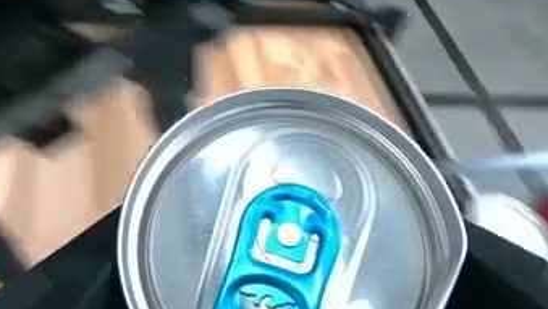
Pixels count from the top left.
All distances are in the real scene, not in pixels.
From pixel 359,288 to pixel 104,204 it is 42 centimetres.
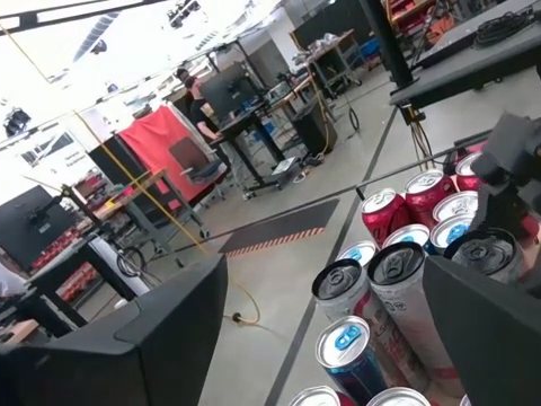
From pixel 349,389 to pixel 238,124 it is 409 centimetres.
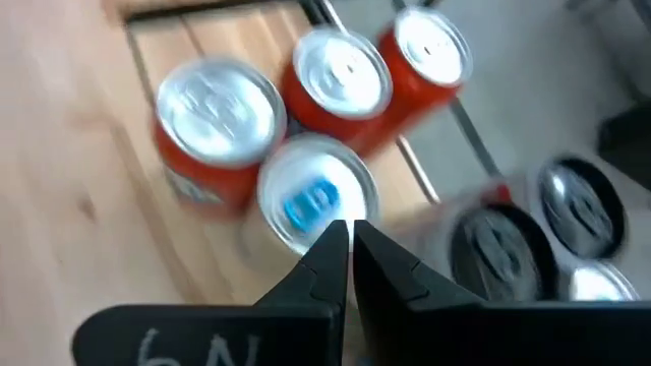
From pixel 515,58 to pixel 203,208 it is 213 centimetres.
